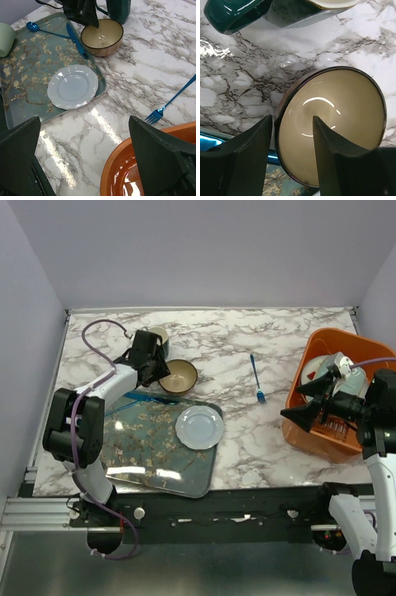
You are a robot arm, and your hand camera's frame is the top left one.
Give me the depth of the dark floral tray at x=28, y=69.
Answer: Approximately 21.6 in
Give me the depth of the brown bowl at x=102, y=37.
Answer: Approximately 21.0 in
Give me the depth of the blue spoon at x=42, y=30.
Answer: Approximately 25.0 in
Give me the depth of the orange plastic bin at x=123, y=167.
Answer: Approximately 12.7 in
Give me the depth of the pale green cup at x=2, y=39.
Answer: Approximately 22.7 in
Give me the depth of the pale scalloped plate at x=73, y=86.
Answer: Approximately 18.5 in
